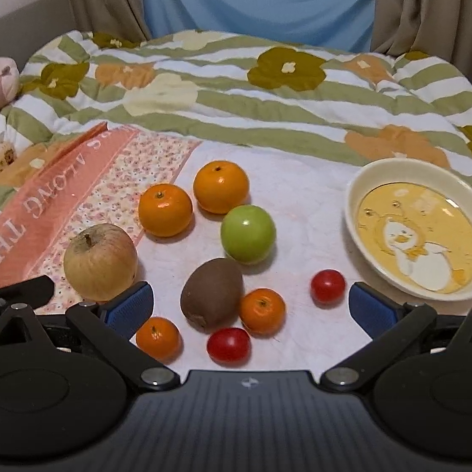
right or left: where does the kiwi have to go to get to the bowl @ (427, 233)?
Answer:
Right.
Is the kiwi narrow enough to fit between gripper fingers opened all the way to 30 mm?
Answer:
No.
